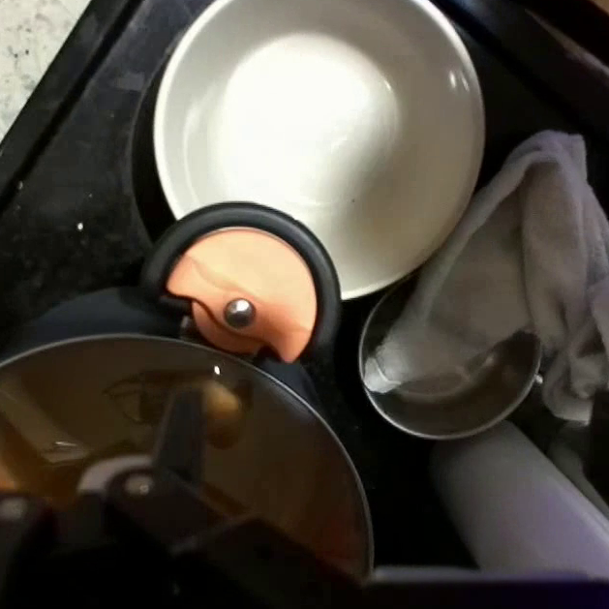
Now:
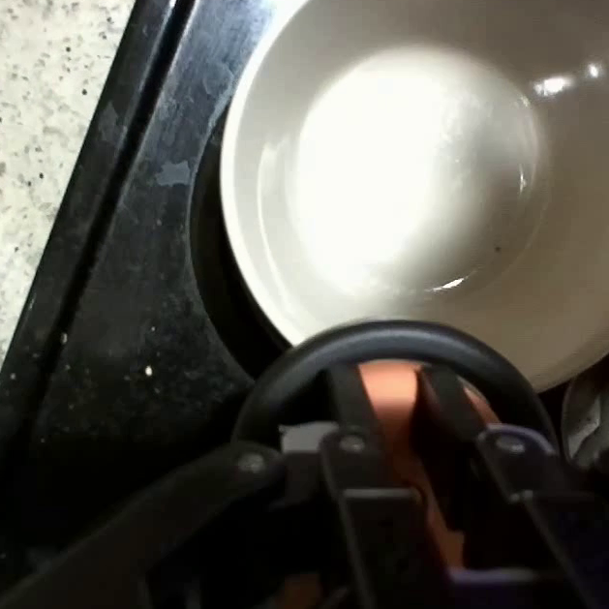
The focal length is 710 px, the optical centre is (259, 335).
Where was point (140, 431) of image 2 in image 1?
[64, 271]
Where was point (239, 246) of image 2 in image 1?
[161, 154]
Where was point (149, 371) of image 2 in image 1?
[80, 226]
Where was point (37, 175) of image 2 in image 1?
[23, 51]
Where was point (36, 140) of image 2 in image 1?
[28, 22]
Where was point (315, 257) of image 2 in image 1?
[221, 172]
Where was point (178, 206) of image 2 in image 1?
[129, 108]
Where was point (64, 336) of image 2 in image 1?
[20, 183]
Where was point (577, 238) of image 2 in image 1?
[401, 206]
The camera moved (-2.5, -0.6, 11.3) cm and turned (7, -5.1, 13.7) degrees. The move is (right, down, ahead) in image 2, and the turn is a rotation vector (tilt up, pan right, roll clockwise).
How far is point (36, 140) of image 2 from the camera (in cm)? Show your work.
Same point in image 1: (28, 22)
Lens distortion: small
Without the rotation = (28, 22) rotated by (-7, 5.1, -13.7) degrees = (51, 178)
Shift in y = 178 - 140 = 38 px
Pixels from centre = 178 - 335 = -157 px
Depth = (focal length * move down - pixels from centre * move ahead) / shift = (710 * (-0.6) - (-157) * 11.3) / 38 = (-426 - (-1774.1)) / 38 = 1348.1 / 38 = 35.5 cm
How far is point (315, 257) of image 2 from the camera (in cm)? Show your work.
Same point in image 1: (221, 172)
Lens distortion: small
Without the rotation = (221, 172) rotated by (-7, 5.1, -13.7) degrees = (257, 267)
Shift in x = 257 - 315 = -58 px
Pixels from centre = 257 - 259 = -2 px
Depth = (focal length * move right - pixels from centre * move ahead) / shift = (710 * (-2.5) - (-2) * 11.3) / (-58) = (-1775 - (-22.6)) / (-58) = -1752.4 / (-58) = 30.2 cm
